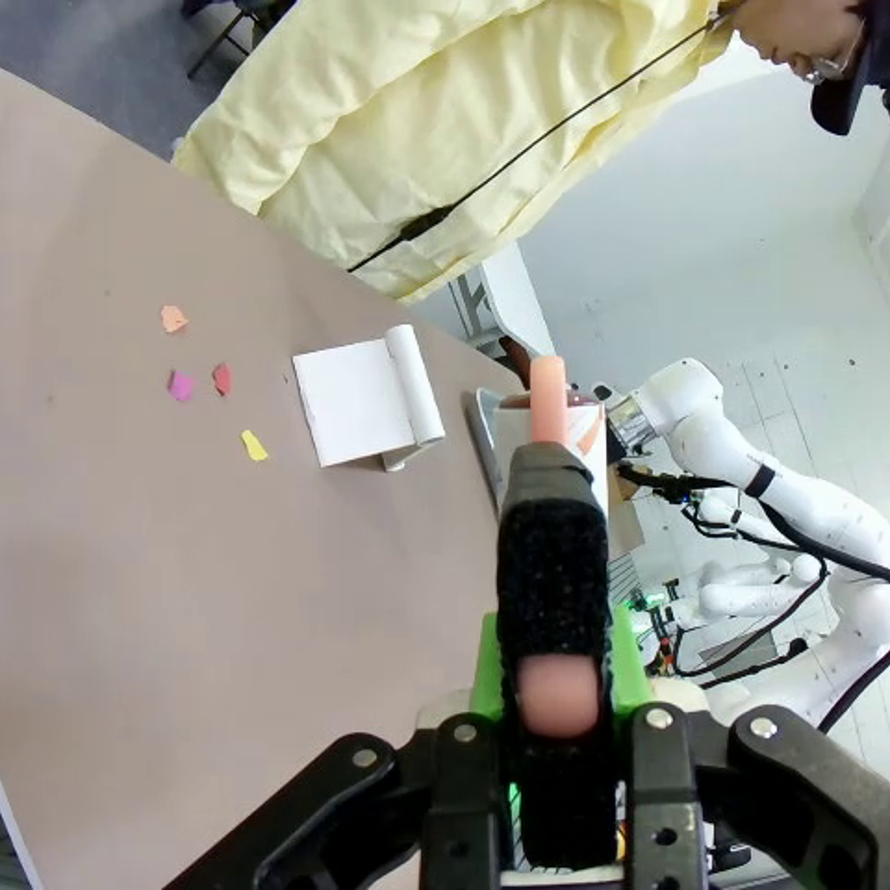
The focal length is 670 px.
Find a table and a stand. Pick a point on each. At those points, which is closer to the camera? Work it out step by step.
Table: at (89, 538), depth ≈ 29.2 cm
Stand: at (369, 394), depth ≈ 57.0 cm
Comparison: 29.2 < 57.0
Closer: table
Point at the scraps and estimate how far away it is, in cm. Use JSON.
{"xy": [219, 381], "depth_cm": 44.2}
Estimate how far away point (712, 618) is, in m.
2.295
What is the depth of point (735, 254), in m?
3.987
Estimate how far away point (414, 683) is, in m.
0.565
